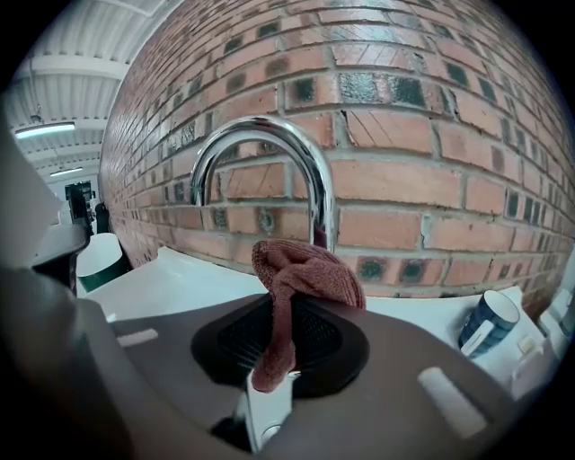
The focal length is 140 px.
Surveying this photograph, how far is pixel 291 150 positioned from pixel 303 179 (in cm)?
8.4

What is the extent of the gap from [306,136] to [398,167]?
0.127m

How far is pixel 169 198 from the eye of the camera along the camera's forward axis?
0.292 metres

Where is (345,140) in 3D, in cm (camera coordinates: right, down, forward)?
(7.1, -10.6, 14.1)

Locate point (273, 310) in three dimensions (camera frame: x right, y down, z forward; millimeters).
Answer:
(-11, 66, 98)

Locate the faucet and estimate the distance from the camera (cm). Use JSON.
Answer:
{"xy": [319, 184], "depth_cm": 9.4}

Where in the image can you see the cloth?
[296, 269]

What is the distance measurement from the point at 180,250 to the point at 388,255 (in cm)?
48.9

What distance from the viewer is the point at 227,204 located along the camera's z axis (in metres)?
0.227

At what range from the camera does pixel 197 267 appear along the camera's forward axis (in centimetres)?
28.6

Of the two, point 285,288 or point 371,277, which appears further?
point 371,277

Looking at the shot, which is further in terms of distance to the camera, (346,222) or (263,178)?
(263,178)

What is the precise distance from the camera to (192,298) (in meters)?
0.229

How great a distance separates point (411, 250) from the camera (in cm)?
14.7

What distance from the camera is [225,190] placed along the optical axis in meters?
0.220

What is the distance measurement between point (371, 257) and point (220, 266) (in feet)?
0.960

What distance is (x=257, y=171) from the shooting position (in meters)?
0.191

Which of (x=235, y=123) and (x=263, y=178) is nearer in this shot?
(x=235, y=123)

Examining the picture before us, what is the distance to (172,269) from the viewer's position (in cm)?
29.8
